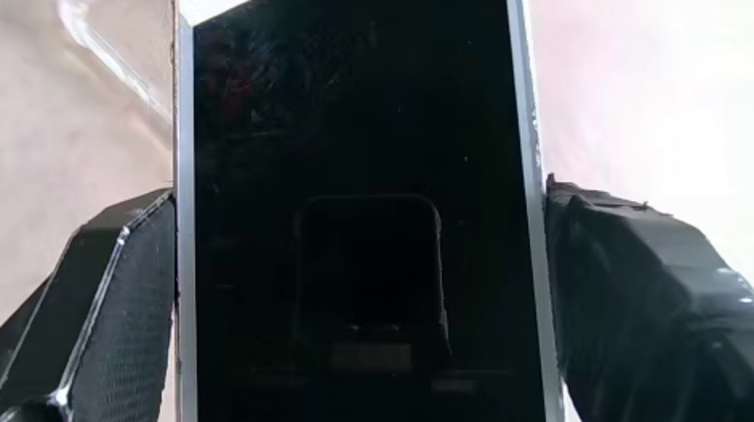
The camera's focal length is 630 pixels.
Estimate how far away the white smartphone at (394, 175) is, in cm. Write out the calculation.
Real size ≈ 5.4 cm
Edge pixels: (177, 180), (540, 173)
Size in pixels = √((540 - 177)² + (180 - 173)²) = 363 px
Depth = focal length · real size / size in pixels = 630 · 5.4 / 363 = 9.4 cm
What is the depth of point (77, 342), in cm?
6.1
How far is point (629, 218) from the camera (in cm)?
7.3
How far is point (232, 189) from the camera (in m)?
0.095
